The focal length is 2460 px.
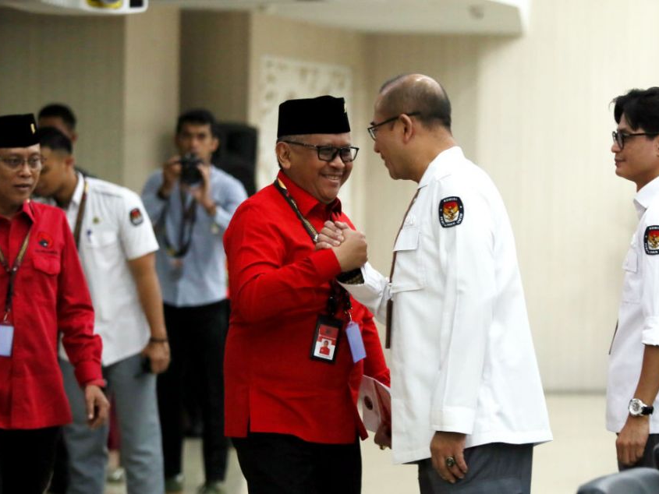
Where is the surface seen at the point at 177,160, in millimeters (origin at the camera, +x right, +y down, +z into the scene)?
(-768, -439, 12408)

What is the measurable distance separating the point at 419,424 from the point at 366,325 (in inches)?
46.2

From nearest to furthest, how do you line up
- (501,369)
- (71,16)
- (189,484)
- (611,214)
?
(501,369)
(189,484)
(71,16)
(611,214)

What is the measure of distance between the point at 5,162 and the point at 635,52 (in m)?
12.1

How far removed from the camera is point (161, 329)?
10.1 m

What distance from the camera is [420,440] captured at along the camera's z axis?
569 centimetres

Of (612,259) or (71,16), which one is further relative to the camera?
(612,259)

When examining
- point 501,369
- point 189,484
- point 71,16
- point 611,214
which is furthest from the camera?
point 611,214

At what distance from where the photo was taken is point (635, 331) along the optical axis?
6.74m

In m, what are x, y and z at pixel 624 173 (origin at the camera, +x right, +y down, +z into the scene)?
(0.83, -0.21, 6.91)

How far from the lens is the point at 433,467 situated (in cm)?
568

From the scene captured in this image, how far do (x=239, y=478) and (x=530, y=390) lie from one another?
7.09m

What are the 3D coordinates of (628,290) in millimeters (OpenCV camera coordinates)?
(827, 120, 6792)

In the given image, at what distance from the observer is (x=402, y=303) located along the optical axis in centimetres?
578

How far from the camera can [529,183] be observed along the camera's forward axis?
785 inches

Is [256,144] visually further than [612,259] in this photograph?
No

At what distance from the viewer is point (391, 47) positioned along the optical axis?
20542 millimetres

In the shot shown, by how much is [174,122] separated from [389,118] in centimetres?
1070

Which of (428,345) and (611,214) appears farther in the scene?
(611,214)

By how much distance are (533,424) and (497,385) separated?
0.15 m

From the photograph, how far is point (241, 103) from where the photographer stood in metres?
17.4

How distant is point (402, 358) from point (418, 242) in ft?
0.91

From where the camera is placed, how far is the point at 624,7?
19412mm
